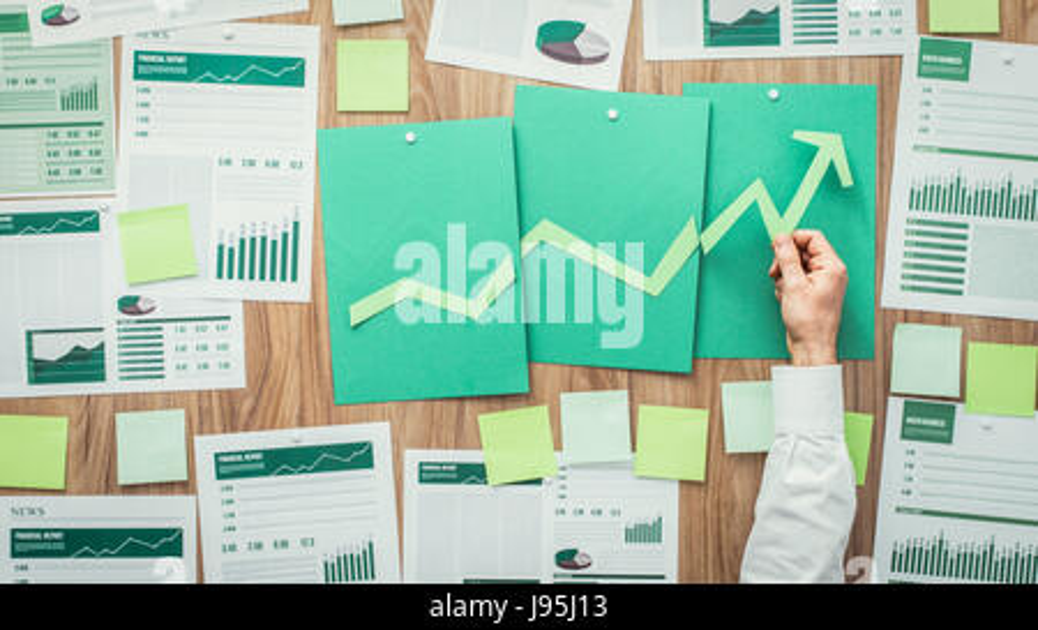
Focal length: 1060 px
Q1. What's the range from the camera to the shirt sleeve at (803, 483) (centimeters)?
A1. About 105 centimeters from the camera.

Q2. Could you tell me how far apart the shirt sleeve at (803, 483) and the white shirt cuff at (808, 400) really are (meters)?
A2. The distance is about 0.08 meters.

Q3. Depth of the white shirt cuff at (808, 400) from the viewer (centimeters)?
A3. The depth is 107 centimeters.

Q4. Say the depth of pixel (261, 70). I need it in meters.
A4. The camera is 1.13 meters from pixel (261, 70).

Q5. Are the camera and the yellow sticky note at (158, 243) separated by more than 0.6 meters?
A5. yes

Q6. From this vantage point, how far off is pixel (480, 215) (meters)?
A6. Estimated at 1.12 meters.

